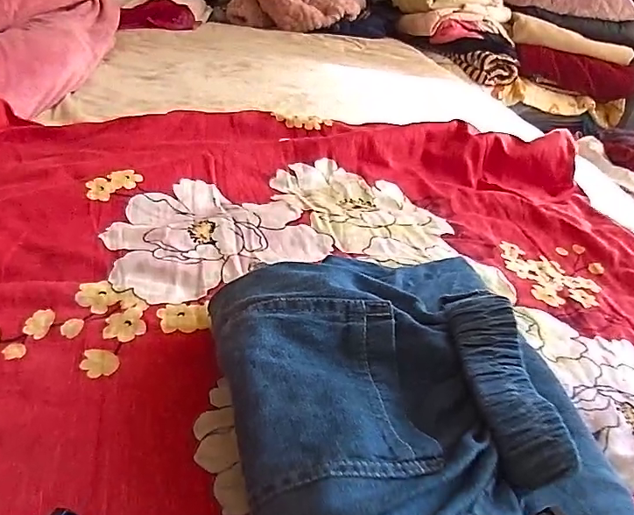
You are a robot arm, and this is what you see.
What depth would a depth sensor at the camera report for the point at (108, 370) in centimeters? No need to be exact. 27 cm
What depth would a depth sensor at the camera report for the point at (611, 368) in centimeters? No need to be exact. 32 cm
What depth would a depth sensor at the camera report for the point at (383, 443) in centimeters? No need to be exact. 20 cm
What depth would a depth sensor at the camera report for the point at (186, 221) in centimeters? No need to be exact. 40 cm
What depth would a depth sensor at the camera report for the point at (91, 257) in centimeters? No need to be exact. 34 cm
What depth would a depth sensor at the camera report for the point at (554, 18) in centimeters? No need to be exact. 166 cm
